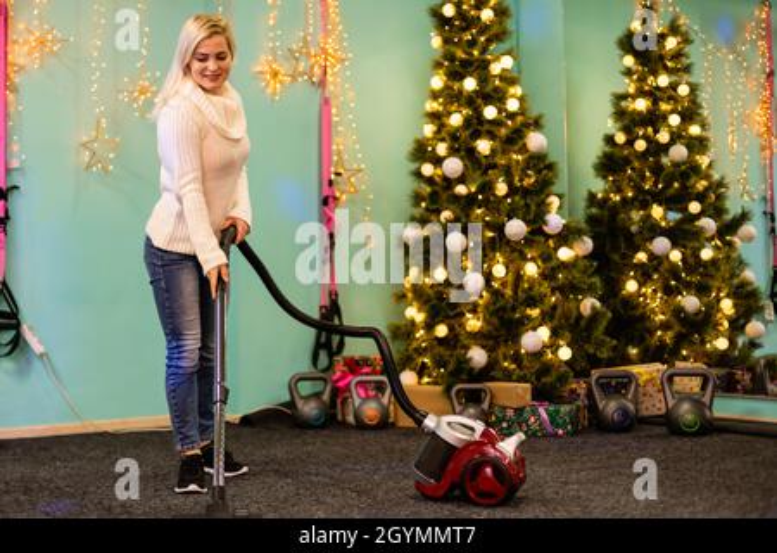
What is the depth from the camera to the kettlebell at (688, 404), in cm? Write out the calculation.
Edges: (688, 367), (688, 435)
Physical span across the line of sight ~ 28.1 cm
Span in the image = 435 - 367 = 68 px
Focal length ~ 930 px
Depth = focal length * physical span / span in the image = 930 * 28.1 / 68 = 384.3 cm
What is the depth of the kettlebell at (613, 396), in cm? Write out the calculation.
Edges: (613, 368), (613, 432)
Physical span across the line of sight ~ 27.5 cm
Span in the image = 432 - 368 = 64 px
Depth = focal length * physical span / span in the image = 930 * 27.5 / 64 = 399.6 cm
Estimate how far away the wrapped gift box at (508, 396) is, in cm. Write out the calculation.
Edges: (490, 394), (532, 395)
Physical span across the line of sight ~ 18.5 cm
Span in the image = sqrt((532 - 490)**2 + (395 - 394)**2) = 42 px
Depth = focal length * physical span / span in the image = 930 * 18.5 / 42 = 409.6 cm
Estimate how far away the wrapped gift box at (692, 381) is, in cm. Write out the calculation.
Edges: (674, 368), (707, 368)
Physical span across the line of sight ~ 15.0 cm
Span in the image = 707 - 674 = 33 px
Depth = focal length * physical span / span in the image = 930 * 15.0 / 33 = 422.7 cm
